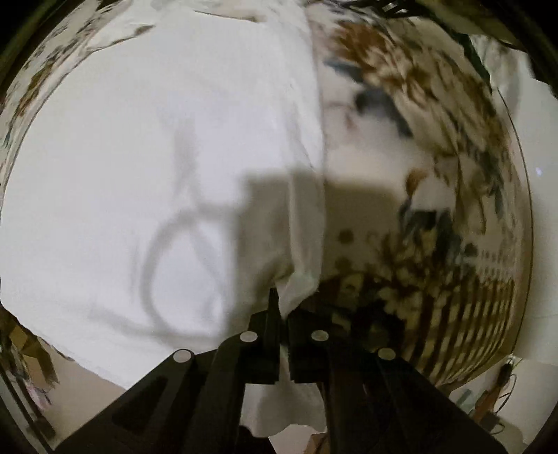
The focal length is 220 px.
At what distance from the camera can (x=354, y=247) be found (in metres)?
0.108

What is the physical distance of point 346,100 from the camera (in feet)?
0.331

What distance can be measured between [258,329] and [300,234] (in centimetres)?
4.8

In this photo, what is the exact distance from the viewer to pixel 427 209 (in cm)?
10.9

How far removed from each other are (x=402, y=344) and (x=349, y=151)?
124mm

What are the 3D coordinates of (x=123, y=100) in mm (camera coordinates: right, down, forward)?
(-103, -91, 90)

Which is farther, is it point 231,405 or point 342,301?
point 342,301

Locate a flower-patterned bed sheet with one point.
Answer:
(435,139)

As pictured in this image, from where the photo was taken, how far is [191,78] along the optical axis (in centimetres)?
9.4

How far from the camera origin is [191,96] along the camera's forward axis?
94mm

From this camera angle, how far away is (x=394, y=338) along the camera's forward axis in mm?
110

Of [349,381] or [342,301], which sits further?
[342,301]

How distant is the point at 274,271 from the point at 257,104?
90mm

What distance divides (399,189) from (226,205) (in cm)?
9.6

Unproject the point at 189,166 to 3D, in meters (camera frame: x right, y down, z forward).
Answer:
(-0.045, -0.036, 0.096)

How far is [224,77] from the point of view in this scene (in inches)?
3.86

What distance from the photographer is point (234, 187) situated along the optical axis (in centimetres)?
10.2

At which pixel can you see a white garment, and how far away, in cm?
[157, 174], 9.3 cm
